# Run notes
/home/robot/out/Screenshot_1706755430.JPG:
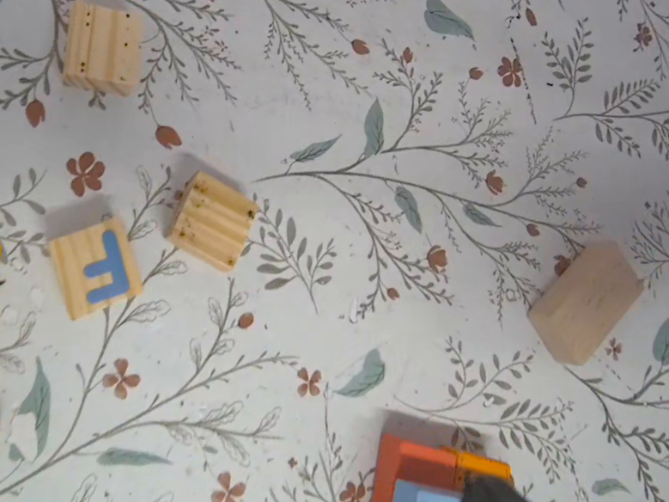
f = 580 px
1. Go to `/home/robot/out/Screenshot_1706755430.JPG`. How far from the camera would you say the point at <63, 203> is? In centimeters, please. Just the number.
22.0
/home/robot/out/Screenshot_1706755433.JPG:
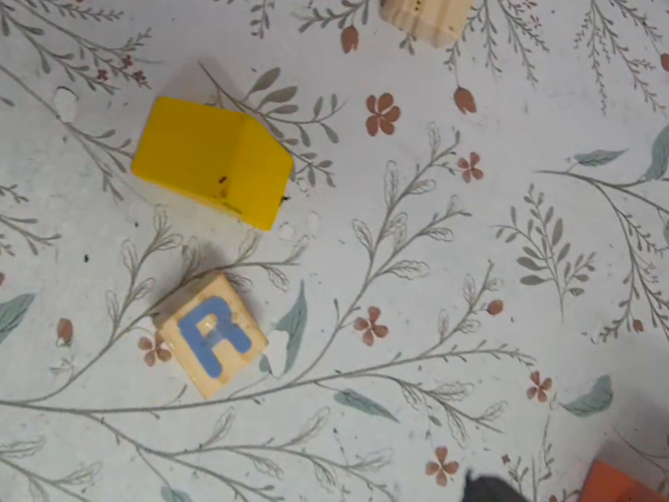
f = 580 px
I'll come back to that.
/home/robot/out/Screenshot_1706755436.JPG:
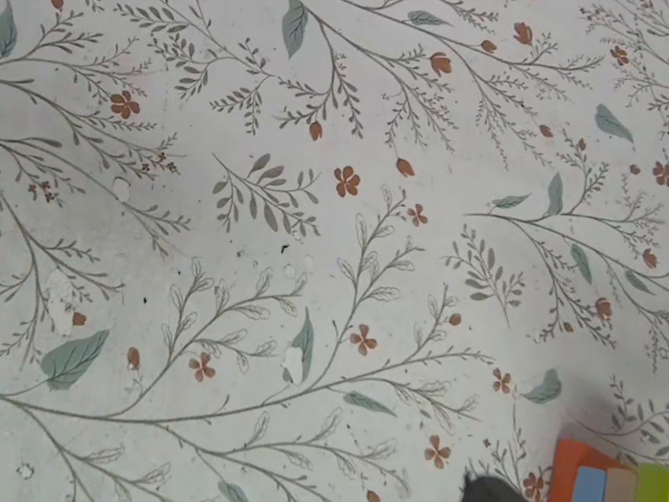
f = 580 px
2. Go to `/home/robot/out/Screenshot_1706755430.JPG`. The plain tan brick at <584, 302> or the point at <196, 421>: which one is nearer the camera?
point at <196, 421>
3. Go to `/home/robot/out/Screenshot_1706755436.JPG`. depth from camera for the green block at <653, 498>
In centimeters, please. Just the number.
30.9
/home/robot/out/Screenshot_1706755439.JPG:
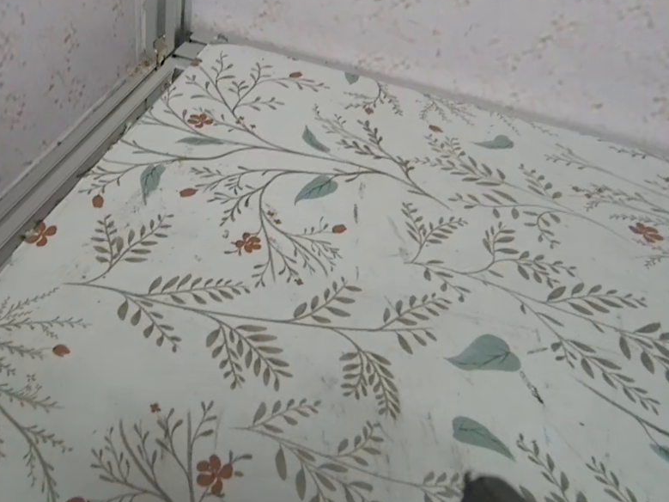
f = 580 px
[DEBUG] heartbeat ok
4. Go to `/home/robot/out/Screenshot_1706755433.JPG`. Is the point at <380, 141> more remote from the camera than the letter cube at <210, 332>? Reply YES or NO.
YES
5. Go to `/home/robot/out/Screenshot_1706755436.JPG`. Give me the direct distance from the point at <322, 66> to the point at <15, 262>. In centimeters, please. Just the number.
19.7
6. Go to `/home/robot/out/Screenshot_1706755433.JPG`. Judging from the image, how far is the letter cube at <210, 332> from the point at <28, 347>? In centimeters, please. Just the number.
6.3
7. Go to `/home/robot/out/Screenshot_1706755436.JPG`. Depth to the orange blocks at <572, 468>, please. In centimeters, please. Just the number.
34.5
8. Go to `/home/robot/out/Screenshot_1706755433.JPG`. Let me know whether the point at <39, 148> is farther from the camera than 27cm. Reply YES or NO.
NO
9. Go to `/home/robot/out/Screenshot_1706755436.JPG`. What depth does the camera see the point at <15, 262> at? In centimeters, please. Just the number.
23.9
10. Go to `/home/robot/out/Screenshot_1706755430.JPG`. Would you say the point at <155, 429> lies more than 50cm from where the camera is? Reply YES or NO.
NO
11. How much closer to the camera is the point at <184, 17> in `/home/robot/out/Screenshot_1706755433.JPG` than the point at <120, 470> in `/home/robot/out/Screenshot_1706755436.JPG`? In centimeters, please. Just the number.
4.6
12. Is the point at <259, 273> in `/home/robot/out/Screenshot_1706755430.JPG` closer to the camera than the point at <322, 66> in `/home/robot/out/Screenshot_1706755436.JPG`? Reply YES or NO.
YES
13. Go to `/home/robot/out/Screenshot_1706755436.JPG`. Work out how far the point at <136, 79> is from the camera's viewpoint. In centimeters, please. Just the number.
28.1
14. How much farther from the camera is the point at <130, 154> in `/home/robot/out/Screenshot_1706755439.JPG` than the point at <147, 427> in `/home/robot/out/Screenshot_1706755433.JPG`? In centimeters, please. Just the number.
12.0
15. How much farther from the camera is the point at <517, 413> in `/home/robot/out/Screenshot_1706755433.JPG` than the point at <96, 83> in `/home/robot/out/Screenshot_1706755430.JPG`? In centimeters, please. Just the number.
6.1
